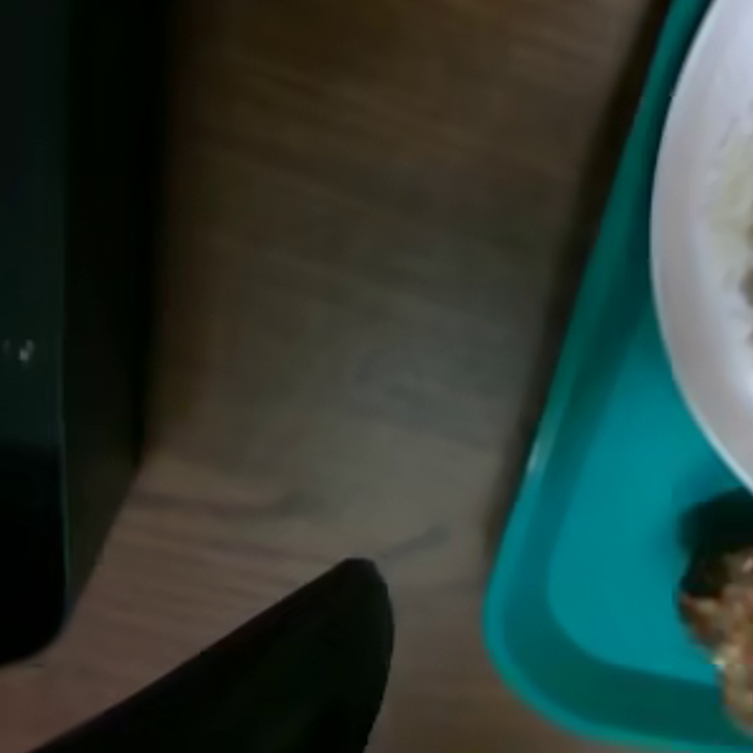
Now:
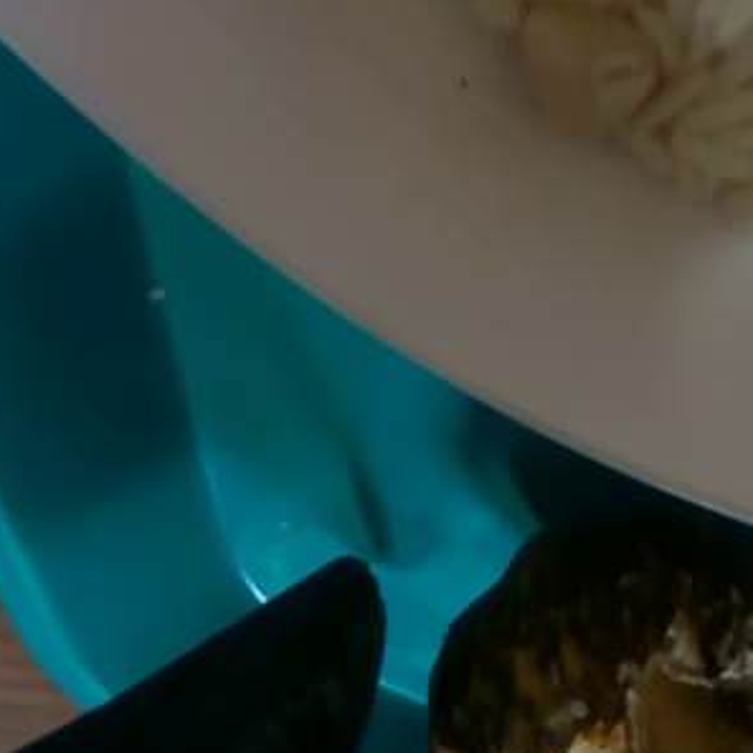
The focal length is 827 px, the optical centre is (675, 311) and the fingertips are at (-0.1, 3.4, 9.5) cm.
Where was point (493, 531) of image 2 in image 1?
[665, 589]
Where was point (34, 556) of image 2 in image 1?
[520, 562]
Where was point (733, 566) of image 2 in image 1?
out of view
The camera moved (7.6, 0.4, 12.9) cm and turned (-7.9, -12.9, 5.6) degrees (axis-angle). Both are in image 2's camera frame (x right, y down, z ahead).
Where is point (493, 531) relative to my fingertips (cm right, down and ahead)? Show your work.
Same point in image 1: (665, 589)
Lens distortion: small
With the camera's turn undone = (665, 589) rotated by (7.9, 12.9, -5.6) degrees = (873, 463)
Parallax in x = 873 − 493 = 380 px
Pixels from centre = 873 − 675 = 198 px
Depth = (focal length × move right − pixels from centre × move ahead) ÷ parallax = (827 × 7.6 − 198 × 12.9) ÷ 380 = (6285.2 − 2554.2) ÷ 380 = 3731 ÷ 380 = 9.8 cm
Right of the camera = (x − centre x) × depth ÷ focal length = (493 − 675) × 9.8 ÷ 827 = -2.2 cm
Down from the camera = (y − centre y) × depth ÷ focal length = (531 − 311) × 9.8 ÷ 827 = 2.6 cm
From the fingertips = (right, down, depth) − fingertips = (-2.2, 2.6, 9.8) − (-0.1, 3.4, 9.5) = (-2.1, -0.8, 0.3) cm
Would the fingertips close on that exact spot? maybe
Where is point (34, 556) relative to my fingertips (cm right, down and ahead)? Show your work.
Same point in image 1: (520, 562)
Lens distortion: small
With the camera's turn undone = (520, 562) rotated by (7.9, 12.9, -5.6) degrees = (728, 443)
Parallax in x = 728 − 34 = 694 px
Pixels from centre = 728 − 675 = 53 px
Depth = (focal length × move right − pixels from centre × move ahead) ÷ parallax = (827 × 7.6 − 53 × 12.9) ÷ 694 = (6285.2 − 683.7) ÷ 694 = 5601.5 ÷ 694 = 8.1 cm
Right of the camera = (x − centre x) × depth ÷ focal length = (34 − 675) × 8.1 ÷ 827 = -6.3 cm
Down from the camera = (y − centre y) × depth ÷ focal length = (556 − 311) × 8.1 ÷ 827 = 2.4 cm
From the fingertips = (right, down, depth) − fingertips = (-6.3, 2.4, 8.1) − (-0.1, 3.4, 9.5) = (-6.2, -1.0, -1.4) cm
Would the fingertips close on that exact spot? no
